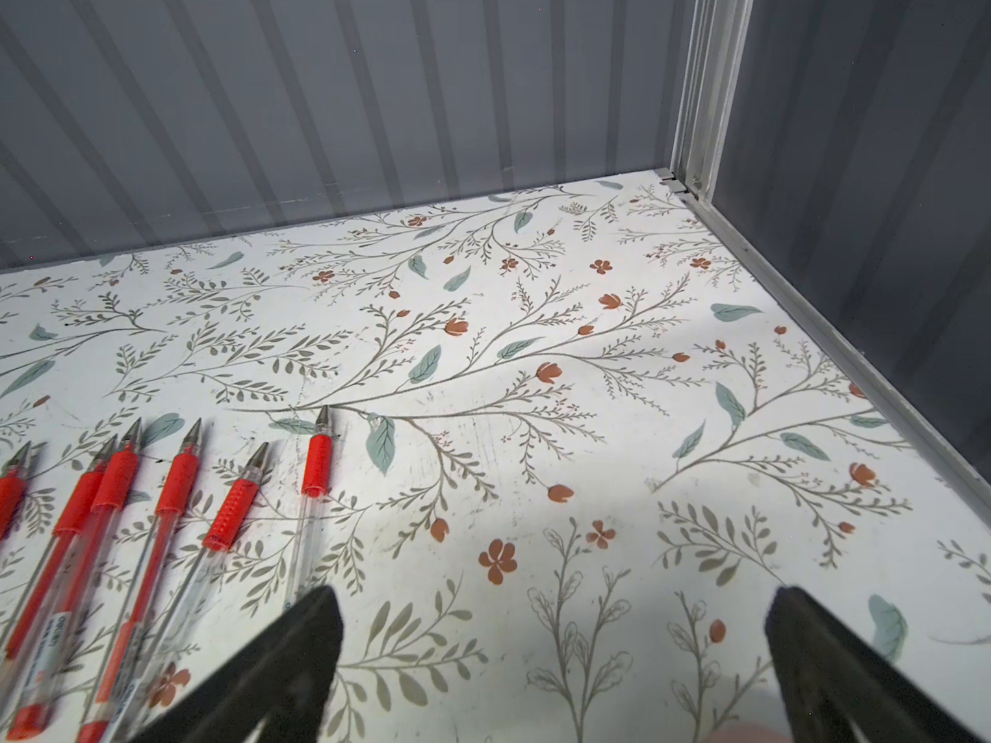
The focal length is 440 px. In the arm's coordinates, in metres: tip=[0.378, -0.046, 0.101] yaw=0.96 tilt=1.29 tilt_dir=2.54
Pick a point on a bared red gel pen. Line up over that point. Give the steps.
Bared red gel pen: pixel (102, 513)
Going straight down, the gripper lands at: (567, 714)
Gap right in the picture ≈ -0.217 m
Gap up in the picture ≈ 0.067 m
Picture right, in the arm's axes = (cos(yaw), sin(yaw)) = (cos(0.96), sin(0.96)) = (0.574, 0.819)
Picture up, in the arm's axes = (-sin(yaw), cos(yaw)) = (-0.819, 0.574)
Move = gap right · picture right + gap up · picture up = -0.217 · (0.574, 0.819) + 0.067 · (-0.819, 0.574) = (-0.179, -0.139) m
Target = tip + move = (0.378, -0.046) + (-0.179, -0.139) = (0.199, -0.185) m
Distance to move = √((-0.179)² + (-0.139)²) = 0.227 m
Lined up before moving (within 0.02 m)? 0.227 ≥ 0.02, so no
